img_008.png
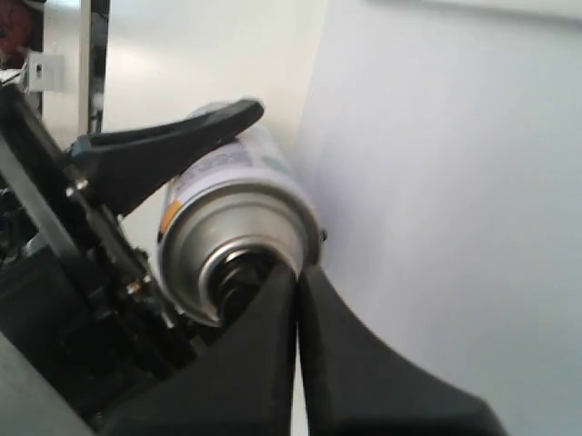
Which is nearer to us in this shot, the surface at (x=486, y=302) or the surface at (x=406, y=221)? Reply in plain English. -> Comparing how far the surface at (x=486, y=302) and the surface at (x=406, y=221) are from the camera, the nearer is the surface at (x=486, y=302).
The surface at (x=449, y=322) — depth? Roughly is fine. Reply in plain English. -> The surface at (x=449, y=322) appears at a camera distance of 19 cm.
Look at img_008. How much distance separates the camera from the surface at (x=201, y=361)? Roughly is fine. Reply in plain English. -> The range from the camera to the surface at (x=201, y=361) is 7 cm.
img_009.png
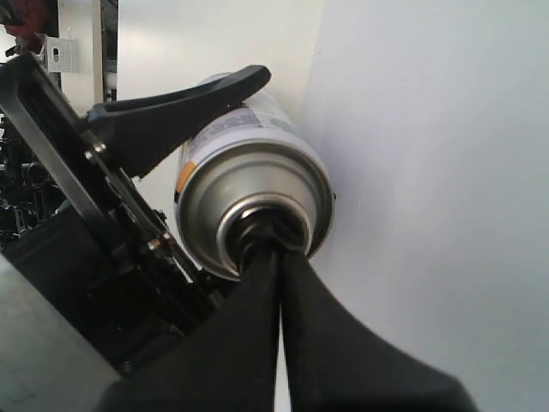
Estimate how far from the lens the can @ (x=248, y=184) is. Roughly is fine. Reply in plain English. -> In camera coordinates, the can @ (x=248, y=184) has a depth of 15 cm.
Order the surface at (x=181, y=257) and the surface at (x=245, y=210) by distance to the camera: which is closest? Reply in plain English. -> Looking at the surface at (x=181, y=257) and the surface at (x=245, y=210), the camera sits closer to the surface at (x=245, y=210).
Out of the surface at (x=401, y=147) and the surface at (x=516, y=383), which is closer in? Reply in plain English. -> Between the surface at (x=401, y=147) and the surface at (x=516, y=383), the one closer to the camera is the surface at (x=516, y=383).
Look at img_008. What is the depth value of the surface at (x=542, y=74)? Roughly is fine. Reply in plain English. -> By my estimate, the surface at (x=542, y=74) is 16 cm from the camera.
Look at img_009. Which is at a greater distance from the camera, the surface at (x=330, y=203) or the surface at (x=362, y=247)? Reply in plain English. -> Depth comparison of the surface at (x=330, y=203) and the surface at (x=362, y=247): the farther is the surface at (x=362, y=247).
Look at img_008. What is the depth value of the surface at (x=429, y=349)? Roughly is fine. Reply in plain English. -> The picture puts the surface at (x=429, y=349) at a depth of 20 cm.
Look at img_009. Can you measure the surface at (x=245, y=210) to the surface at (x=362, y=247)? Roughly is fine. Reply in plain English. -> The distance from the surface at (x=245, y=210) to the surface at (x=362, y=247) is 10 cm.
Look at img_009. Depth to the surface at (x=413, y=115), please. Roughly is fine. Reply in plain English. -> The surface at (x=413, y=115) has a depth from the camera of 20 cm.
